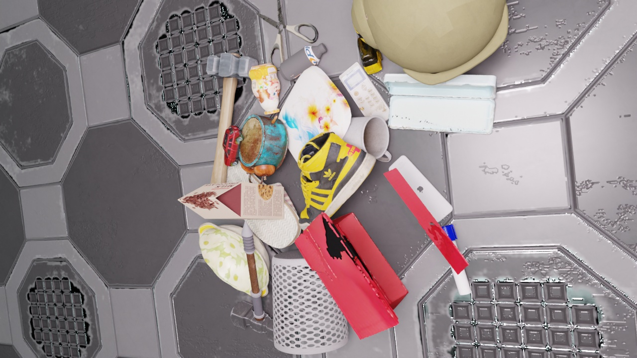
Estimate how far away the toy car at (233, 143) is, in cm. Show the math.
Edges: (235, 125), (227, 166)
Real size across the view ≈ 9.0 cm
Size in the image = √((235 - 227)² + (166 - 125)²) = 42 px
Focal length ≈ 460 px
Depth = focal length × real size / size in the image = 460 × 9.0 / 42 = 98.6 cm
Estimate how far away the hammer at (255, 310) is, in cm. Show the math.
Edges: (245, 222), (271, 339)
Real size across the view ≈ 26.1 cm
Size in the image = √((271 - 245)² + (339 - 222)²) = 120 px
Depth = focal length × real size / size in the image = 460 × 26.1 / 120 = 100.0 cm
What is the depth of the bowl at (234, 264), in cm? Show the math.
Edges: (236, 225), (236, 290)
Real size across the view ≈ 14.9 cm
Size in the image = 290 - 225 = 65 px
Depth = focal length × real size / size in the image = 460 × 14.9 / 65 = 105.4 cm
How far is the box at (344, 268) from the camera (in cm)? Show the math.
Edges: (317, 215), (394, 326)
Real size across the view ≈ 23.5 cm
Size in the image = √((394 - 317)² + (326 - 215)²) = 135 px
Depth = focal length × real size / size in the image = 460 × 23.5 / 135 = 80.1 cm
